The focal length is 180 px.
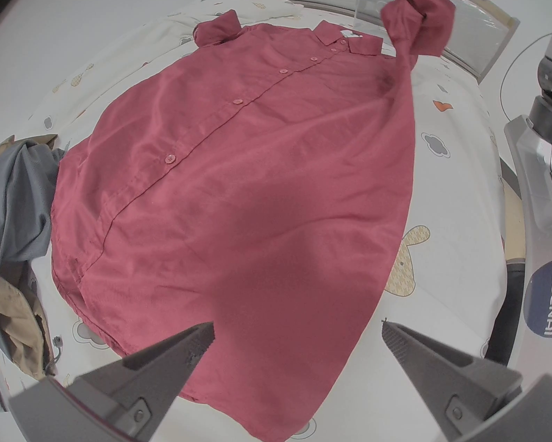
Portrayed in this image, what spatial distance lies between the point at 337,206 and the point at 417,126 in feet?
0.644

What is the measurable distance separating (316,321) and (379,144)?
7.19 inches

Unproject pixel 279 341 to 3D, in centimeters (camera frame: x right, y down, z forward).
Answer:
(0.1, 8.2, 10.8)

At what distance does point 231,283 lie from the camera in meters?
0.123

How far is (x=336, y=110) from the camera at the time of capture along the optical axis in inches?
7.53

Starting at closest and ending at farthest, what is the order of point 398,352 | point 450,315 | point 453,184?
point 398,352 → point 450,315 → point 453,184

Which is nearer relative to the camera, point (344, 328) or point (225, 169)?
point (344, 328)

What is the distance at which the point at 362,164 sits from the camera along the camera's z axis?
6.34 inches

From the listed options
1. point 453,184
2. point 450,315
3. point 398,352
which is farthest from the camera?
point 453,184

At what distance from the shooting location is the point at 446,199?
0.150 metres

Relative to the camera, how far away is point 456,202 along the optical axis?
0.489ft

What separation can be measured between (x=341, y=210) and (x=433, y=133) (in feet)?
0.714

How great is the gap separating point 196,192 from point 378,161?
0.177 metres

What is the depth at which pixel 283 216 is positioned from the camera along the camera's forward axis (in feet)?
0.462

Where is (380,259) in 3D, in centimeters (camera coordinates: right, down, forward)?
(8.4, 3.0, 12.8)

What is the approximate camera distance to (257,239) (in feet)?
0.442

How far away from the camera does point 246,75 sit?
0.232 m

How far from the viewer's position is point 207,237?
13.8 cm

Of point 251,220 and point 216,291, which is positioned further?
point 251,220

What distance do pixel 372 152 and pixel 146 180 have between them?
22.9 cm

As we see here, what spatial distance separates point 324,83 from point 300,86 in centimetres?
4.0

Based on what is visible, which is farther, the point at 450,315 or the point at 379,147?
the point at 379,147

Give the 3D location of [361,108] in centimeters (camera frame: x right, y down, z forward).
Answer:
(10.3, -14.3, 19.2)
